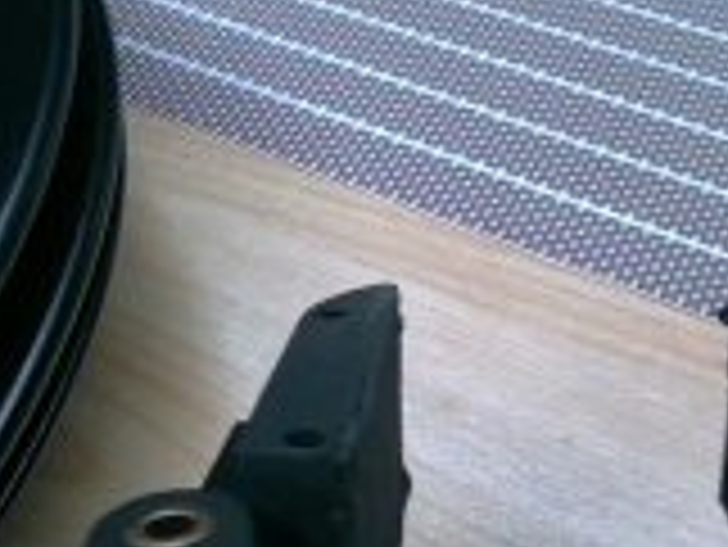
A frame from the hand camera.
> Please report the distance between the lens and the mat at x=662, y=47. Answer in inches.
7.1
> Which is nearer to the camera, would you say: pixel x=458, y=20 or pixel x=219, y=522?
pixel x=219, y=522
> How far is pixel x=698, y=259 from me, looking through this camera (inches)?
5.9
> Is pixel x=169, y=83 in excess of 10 inches from the lens? Write 1 for yes and 0 for no.
0
> Pixel x=508, y=29 is how far from the camera (inches)?
7.3
> What depth does the camera see pixel x=29, y=83 at (inches)?
5.1
> Depth reading at pixel x=522, y=115 (inches)?
6.8
